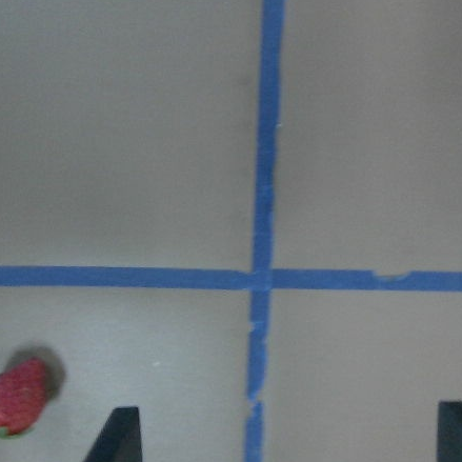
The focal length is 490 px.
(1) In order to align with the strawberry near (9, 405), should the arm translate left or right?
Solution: left
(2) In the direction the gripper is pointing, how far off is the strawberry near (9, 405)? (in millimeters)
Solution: 57
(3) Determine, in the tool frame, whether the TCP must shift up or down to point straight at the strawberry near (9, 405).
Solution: down
